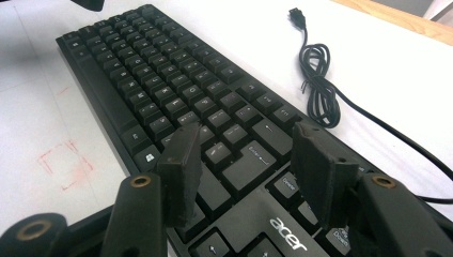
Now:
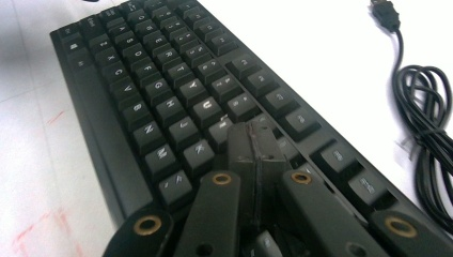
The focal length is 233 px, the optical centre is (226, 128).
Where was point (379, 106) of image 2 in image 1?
[289, 70]
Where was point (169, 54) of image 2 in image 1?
[145, 44]
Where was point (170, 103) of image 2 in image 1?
[146, 70]
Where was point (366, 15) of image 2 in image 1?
[286, 20]
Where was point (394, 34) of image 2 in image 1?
[303, 29]
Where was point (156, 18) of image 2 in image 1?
[135, 25]
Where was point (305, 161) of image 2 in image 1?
[231, 91]
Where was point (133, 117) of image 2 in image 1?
[120, 79]
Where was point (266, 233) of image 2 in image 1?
[205, 126]
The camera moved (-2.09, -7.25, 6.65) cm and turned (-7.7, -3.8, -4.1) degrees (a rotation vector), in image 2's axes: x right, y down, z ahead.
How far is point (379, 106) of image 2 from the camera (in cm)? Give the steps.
Match in image 1: (289, 70)
Lens distortion: small
With the camera's turn undone = (289, 70) rotated by (7.7, 3.8, 4.1) degrees = (315, 39)
Parallax in y = 39 - 106 = -67 px
Pixels from centre = 39 - 128 = -89 px
Depth = (focal length × move down - pixels from centre × move ahead) / parallax = (233 × (-7.25) - (-89) × 6.65) / (-67) = (-1689.25 - (-591.85)) / (-67) = -1097.4 / (-67) = 16.4 cm
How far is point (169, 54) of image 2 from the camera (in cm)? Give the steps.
Match in image 1: (145, 44)
Lens distortion: small
With the camera's turn undone = (145, 44) rotated by (7.7, 3.8, 4.1) degrees = (165, 3)
Parallax in y = 3 - 54 = -51 px
Pixels from centre = 3 - 128 = -125 px
Depth = (focal length × move down - pixels from centre × move ahead) / parallax = (233 × (-7.25) - (-125) × 6.65) / (-51) = (-1689.25 - (-831.25)) / (-51) = -858 / (-51) = 16.8 cm
